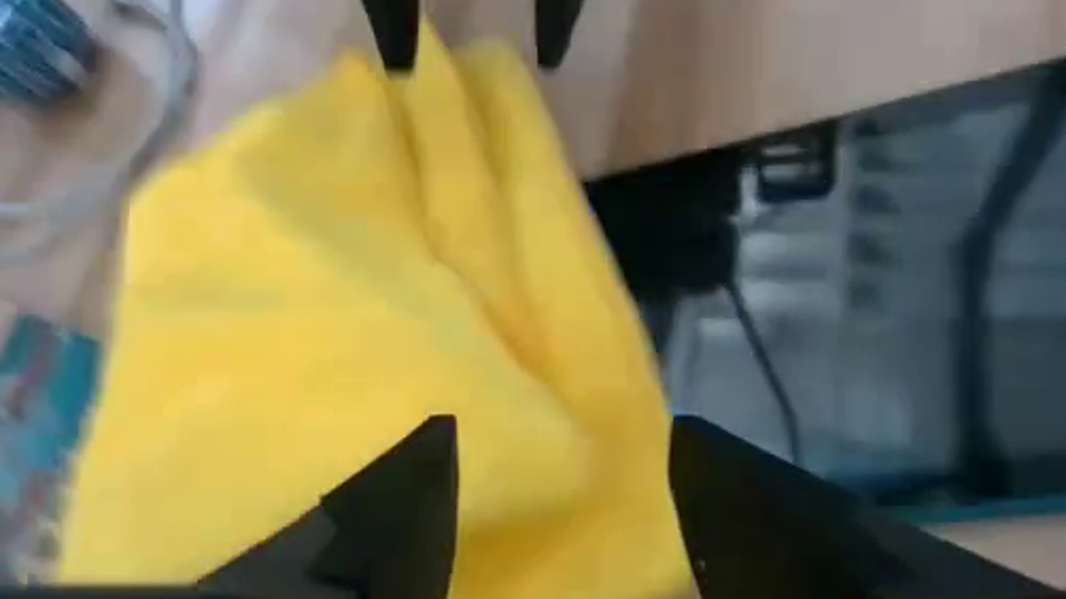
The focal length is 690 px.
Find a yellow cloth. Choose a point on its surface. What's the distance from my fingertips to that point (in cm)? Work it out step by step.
Where the fingertips would meet: pixel (573, 453), depth ≈ 11.0 cm
Yellow cloth: pixel (372, 285), depth ≈ 19.3 cm
Ahead = object depth - fingertip depth = 19.3 - 11.0 = 8.3 cm
Right of the fingertips ≈ -4.8 cm
Down from the fingertips ≈ -3.2 cm
Straight-line distance = √(ahead² + right² + down²) = √(8.3² + (-4.8)² + (-3.2)²) = 10.1 cm
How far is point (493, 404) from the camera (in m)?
0.166
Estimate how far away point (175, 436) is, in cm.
19.1
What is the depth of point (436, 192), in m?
0.216
